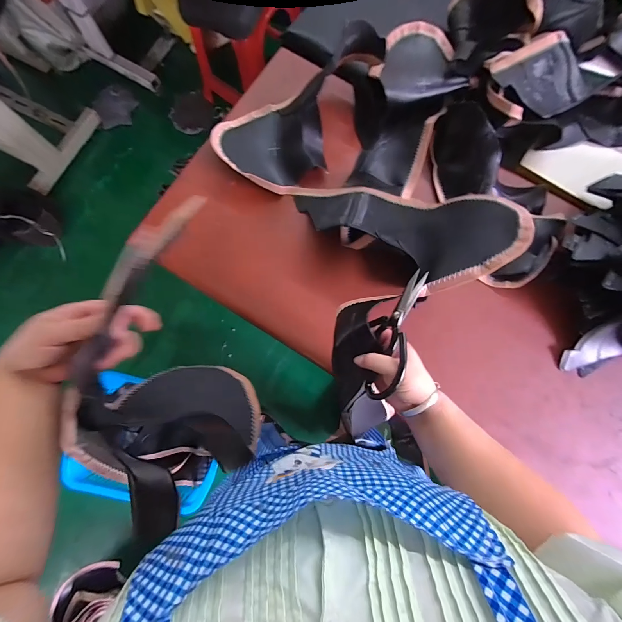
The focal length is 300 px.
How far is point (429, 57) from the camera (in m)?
0.572
